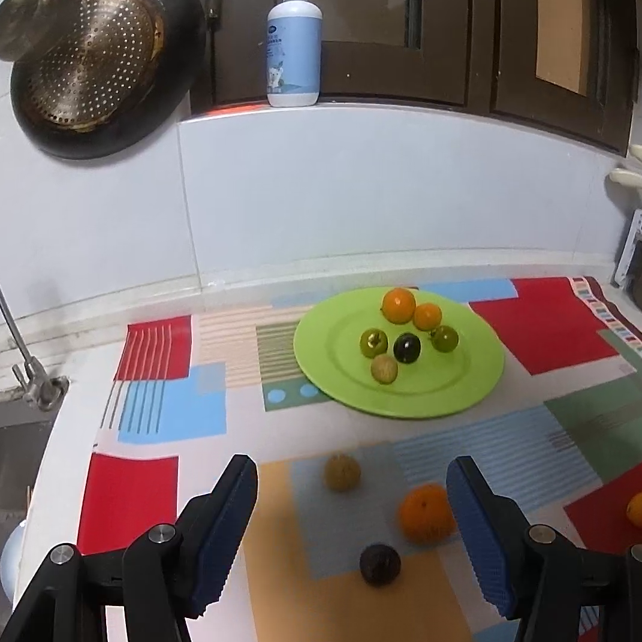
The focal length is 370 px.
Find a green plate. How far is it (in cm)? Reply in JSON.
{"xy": [440, 384], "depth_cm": 34.8}
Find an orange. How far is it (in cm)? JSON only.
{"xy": [427, 522], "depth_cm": 21.2}
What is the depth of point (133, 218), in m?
0.337
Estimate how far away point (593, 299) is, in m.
0.507
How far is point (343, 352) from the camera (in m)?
0.379
